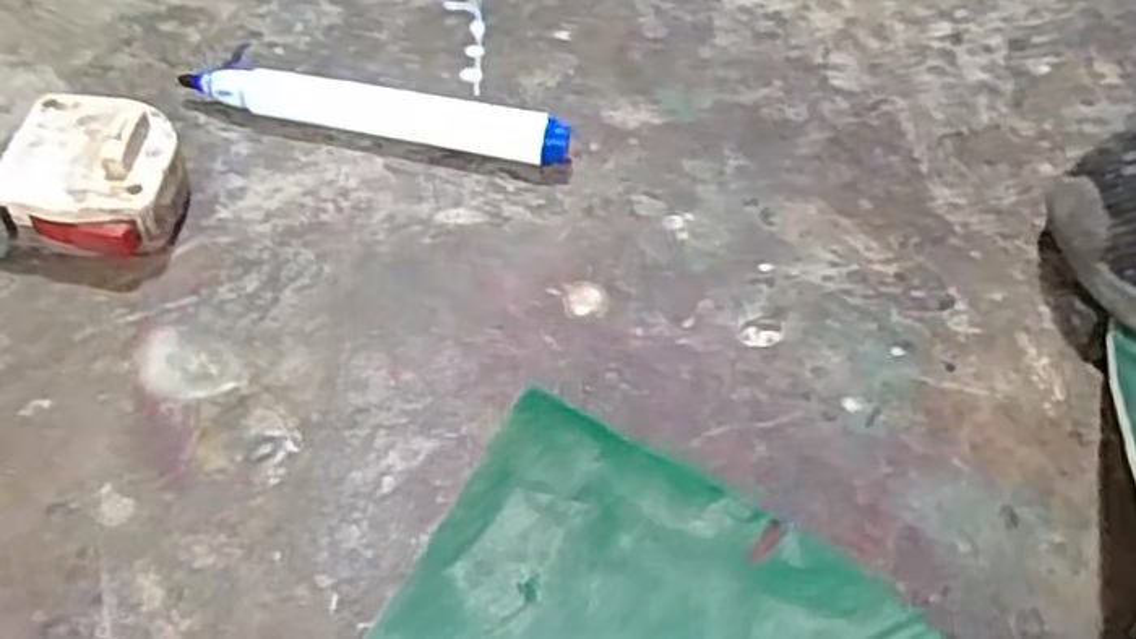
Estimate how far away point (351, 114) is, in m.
0.344
